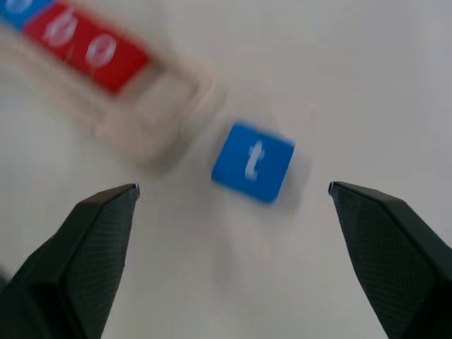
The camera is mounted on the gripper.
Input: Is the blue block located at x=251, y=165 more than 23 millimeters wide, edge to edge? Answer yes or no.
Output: Yes.
